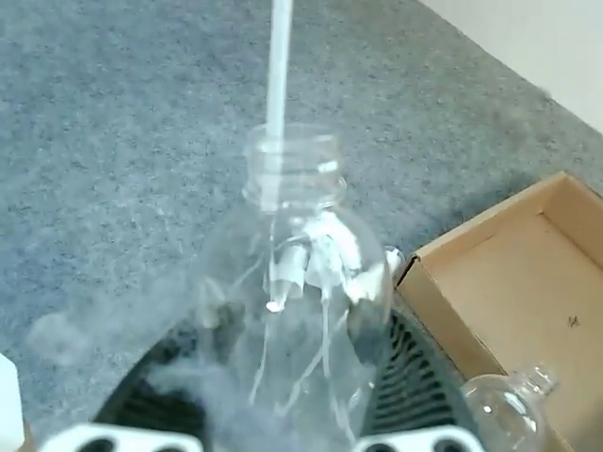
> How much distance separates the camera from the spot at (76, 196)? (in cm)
28.3
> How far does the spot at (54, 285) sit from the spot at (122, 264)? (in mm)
38
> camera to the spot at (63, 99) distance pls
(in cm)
33.3
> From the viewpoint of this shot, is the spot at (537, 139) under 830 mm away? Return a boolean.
true
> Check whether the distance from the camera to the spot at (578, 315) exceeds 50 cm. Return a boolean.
false
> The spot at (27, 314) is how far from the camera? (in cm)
23.5
